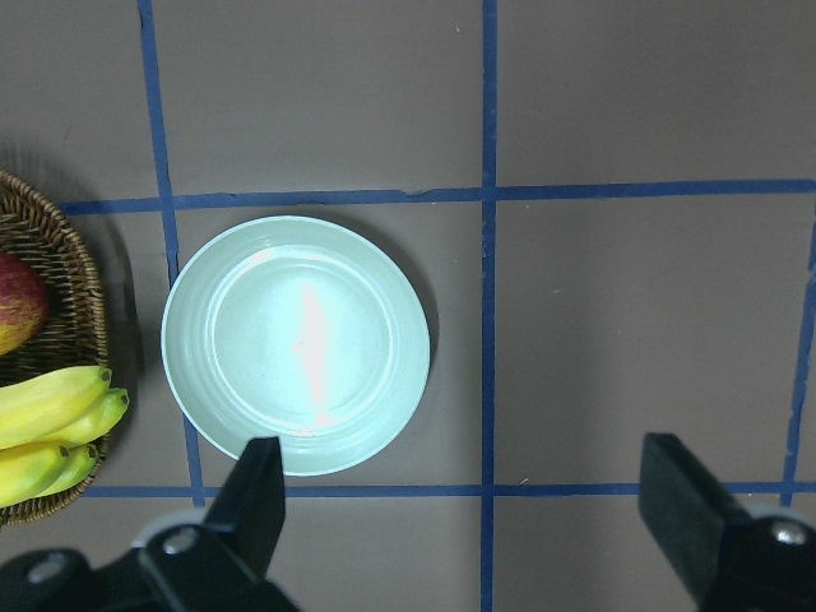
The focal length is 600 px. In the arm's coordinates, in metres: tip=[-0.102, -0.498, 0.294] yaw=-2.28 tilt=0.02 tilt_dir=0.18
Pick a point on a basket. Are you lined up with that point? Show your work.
Basket: pixel (77, 274)
Going straight down, the gripper lands at: (448, 279)
Offset right in the image: about -0.278 m
Offset up in the image: about 0.011 m
Image right, in the arm's axes = (cos(yaw), sin(yaw)) = (cos(-2.28), sin(-2.28)) = (-0.651, -0.759)
Image up, in the arm's axes = (-sin(yaw), cos(yaw)) = (0.759, -0.651)
Move = offset right * image right + offset up * image up = -0.278 * (-0.651, -0.759) + 0.011 * (0.759, -0.651) = (0.189, 0.204) m
New position = tip + move = (-0.102, -0.498) + (0.189, 0.204) = (0.087, -0.294) m
Length of the move = sqrt(0.189^2 + 0.204^2) = 0.278 m
Lined up (within 0.02 m)? 0.278 >= 0.02, so no
